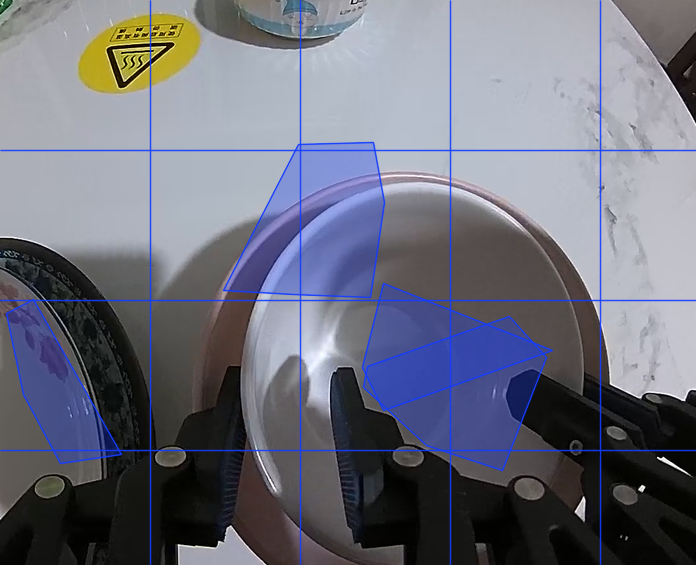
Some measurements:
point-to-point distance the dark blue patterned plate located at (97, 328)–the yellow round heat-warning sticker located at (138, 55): 21.2 cm.
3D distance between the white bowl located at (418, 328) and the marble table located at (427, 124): 15.9 cm.
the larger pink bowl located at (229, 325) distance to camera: 11.6 cm.
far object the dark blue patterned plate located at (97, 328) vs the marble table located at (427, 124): The marble table.
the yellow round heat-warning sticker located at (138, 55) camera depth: 23.7 cm.
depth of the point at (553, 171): 27.3 cm.
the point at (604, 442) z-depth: 9.0 cm.
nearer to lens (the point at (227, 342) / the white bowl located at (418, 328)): The point at (227, 342).
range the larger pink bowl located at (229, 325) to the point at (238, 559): 12.9 cm.
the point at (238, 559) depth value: 15.8 cm.
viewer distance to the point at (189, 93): 23.3 cm.
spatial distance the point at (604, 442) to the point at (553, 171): 23.8 cm.
